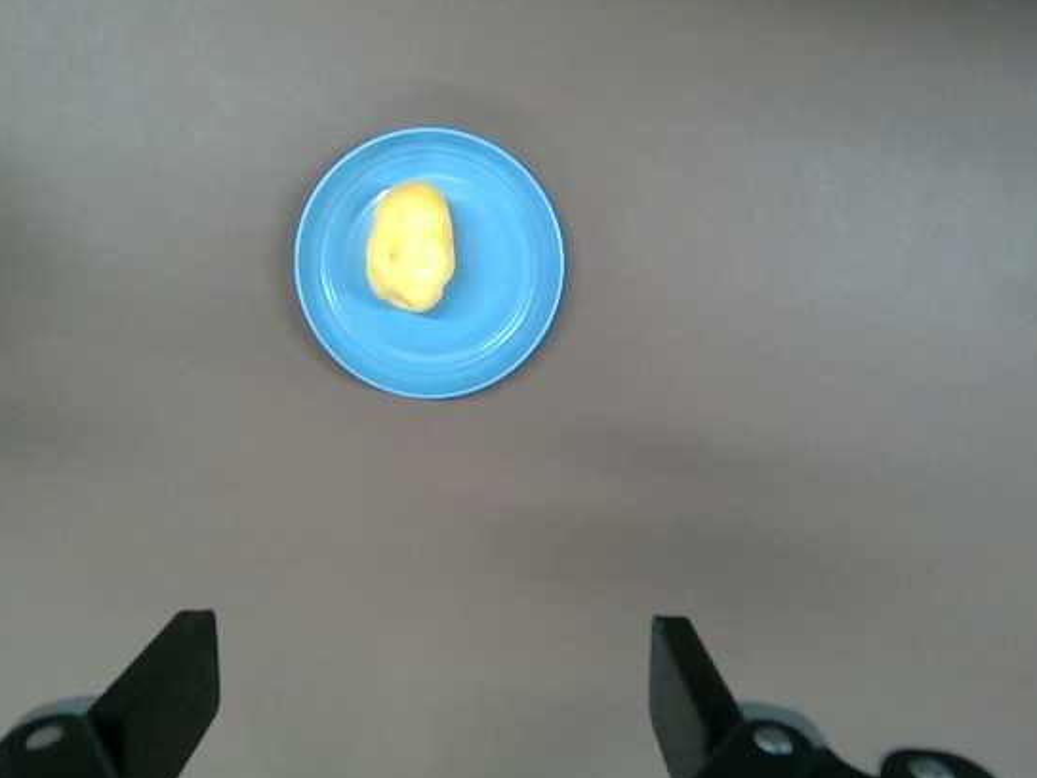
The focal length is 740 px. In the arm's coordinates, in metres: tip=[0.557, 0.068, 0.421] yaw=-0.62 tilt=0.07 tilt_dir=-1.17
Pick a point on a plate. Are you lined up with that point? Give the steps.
Plate: pixel (448, 351)
Going straight down, the gripper lands at: (437, 361)
Gap right in the picture ~ 0.009 m
Gap up in the picture ~ 0.006 m
Picture right, in the arm's axes = (cos(yaw), sin(yaw)) = (cos(-0.62), sin(-0.62)) = (0.814, -0.581)
Picture up, in the arm's axes = (-sin(yaw), cos(yaw)) = (0.581, 0.814)
Move = gap right * picture right + gap up * picture up = 0.009 * (0.814, -0.581) + 0.006 * (0.581, 0.814) = (0.011, 0.000) m
Target = tip + move = (0.557, 0.068) + (0.011, 0.000) = (0.568, 0.068) m
Length of the move = sqrt(0.011**2 + 0.000**2) = 0.011 m
Lined up (within 0.02 m)? 0.011 < 0.02, so yes
